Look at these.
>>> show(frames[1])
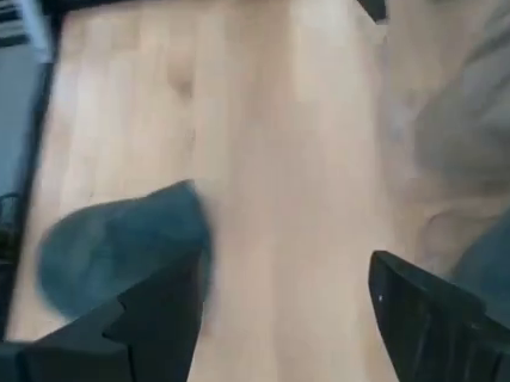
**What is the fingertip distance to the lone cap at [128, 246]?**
around 36.8 centimeters

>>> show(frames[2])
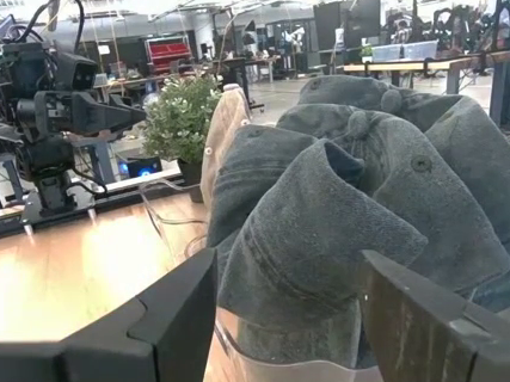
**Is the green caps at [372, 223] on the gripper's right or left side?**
right

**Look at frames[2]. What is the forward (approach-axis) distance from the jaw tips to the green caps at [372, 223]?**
around 4.9 centimeters

